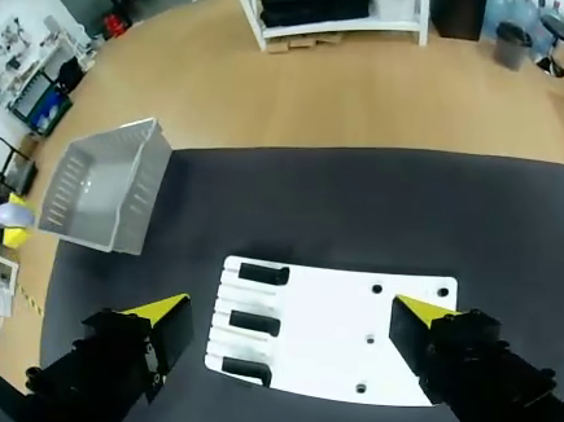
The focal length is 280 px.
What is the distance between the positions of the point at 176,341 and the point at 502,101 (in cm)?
178.1

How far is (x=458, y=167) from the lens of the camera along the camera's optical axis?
32.7 cm

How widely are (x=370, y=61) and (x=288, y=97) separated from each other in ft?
1.892

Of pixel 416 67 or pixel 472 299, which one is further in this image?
pixel 416 67

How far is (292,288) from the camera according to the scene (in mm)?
326

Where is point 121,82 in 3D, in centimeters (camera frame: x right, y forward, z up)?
(-173.9, 232.8, 135.0)

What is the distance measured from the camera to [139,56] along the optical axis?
97.64 inches

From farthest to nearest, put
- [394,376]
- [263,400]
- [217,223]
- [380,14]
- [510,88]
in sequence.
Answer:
[380,14] → [510,88] → [217,223] → [263,400] → [394,376]

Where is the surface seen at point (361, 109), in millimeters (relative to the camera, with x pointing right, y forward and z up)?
(411, 1336, 537)

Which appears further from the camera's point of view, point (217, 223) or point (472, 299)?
point (217, 223)

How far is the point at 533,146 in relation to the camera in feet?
3.145

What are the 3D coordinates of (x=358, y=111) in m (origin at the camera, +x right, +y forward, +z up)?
(0.396, 1.335, 0.521)

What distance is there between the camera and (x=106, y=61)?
9.426ft

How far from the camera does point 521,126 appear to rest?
1.018 m

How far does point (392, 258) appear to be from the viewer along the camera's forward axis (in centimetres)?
31.1

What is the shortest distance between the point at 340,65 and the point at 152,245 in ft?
5.139

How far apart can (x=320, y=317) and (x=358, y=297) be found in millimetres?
50

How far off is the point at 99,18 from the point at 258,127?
4.255m

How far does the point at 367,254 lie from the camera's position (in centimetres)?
32.2

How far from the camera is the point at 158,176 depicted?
1.518 feet

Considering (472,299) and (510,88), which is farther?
(510,88)

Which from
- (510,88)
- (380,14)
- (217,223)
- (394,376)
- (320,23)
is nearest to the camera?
(394,376)

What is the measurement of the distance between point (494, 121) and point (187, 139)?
179.9cm
